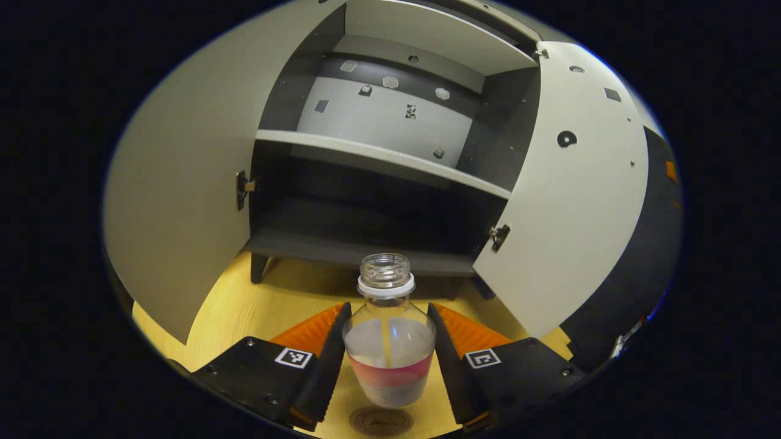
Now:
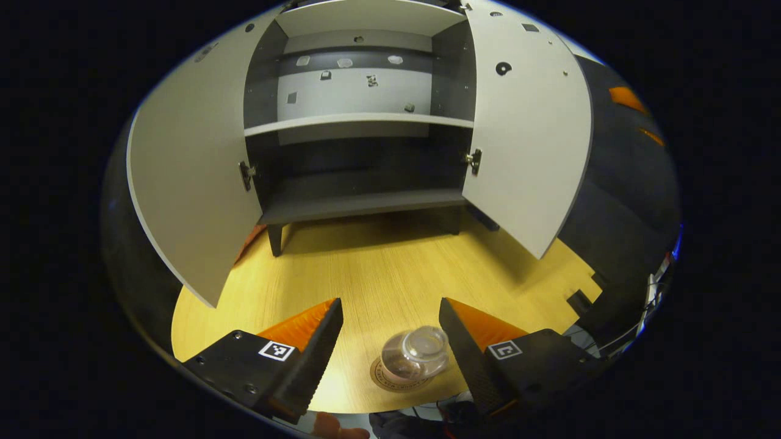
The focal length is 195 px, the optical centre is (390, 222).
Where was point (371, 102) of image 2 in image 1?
[401, 135]
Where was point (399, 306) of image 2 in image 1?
hidden
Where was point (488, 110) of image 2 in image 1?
[532, 185]
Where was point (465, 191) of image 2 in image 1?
[477, 264]
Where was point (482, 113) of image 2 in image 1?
[524, 186]
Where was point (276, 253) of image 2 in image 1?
[254, 280]
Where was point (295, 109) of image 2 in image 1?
[319, 120]
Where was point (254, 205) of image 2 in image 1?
[242, 228]
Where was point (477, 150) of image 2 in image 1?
[505, 226]
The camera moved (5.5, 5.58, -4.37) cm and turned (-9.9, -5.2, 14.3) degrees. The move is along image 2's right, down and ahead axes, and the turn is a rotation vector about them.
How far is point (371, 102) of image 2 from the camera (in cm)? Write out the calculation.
Same point in image 1: (401, 135)
Lens distortion: too large to triangulate
Estimated depth ≈ 49.0 cm
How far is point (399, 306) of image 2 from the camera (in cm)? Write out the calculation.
Same point in image 1: hidden, so can't triangulate
Estimated depth ≈ 30.8 cm
